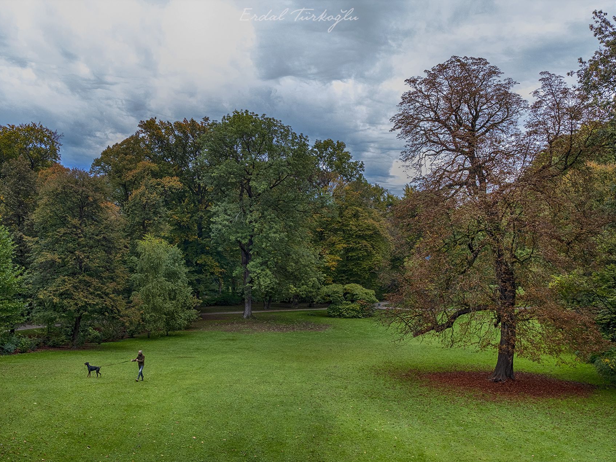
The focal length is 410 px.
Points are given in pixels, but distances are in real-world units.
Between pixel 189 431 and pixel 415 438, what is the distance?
21.1 ft

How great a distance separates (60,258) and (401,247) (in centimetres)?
1982

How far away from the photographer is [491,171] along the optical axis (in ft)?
49.8

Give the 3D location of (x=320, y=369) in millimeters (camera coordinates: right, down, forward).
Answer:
(598, 6748, 19817)

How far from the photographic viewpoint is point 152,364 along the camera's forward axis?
19.7 meters

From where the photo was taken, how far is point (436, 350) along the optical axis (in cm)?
2554

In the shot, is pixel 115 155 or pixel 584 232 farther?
pixel 115 155

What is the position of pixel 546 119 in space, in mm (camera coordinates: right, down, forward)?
(9212, -4296, 15926)

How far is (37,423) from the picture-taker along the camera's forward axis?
11320 mm

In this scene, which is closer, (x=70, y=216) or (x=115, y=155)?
(x=70, y=216)

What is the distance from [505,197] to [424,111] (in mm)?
5559

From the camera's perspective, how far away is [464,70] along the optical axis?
17006mm

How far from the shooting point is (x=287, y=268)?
34784 mm

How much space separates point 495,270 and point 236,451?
11048 millimetres

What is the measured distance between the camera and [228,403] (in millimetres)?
14077

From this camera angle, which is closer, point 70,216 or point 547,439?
point 547,439

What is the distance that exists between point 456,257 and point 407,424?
21.9 ft

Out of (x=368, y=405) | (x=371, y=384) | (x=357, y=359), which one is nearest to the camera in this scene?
(x=368, y=405)

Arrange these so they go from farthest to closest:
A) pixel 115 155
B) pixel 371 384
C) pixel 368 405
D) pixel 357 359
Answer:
pixel 115 155 → pixel 357 359 → pixel 371 384 → pixel 368 405

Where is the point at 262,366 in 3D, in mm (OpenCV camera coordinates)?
(-2281, 6700, 20144)

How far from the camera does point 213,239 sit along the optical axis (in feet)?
116

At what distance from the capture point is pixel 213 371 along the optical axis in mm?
18520

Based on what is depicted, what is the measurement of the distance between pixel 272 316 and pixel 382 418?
2572 centimetres
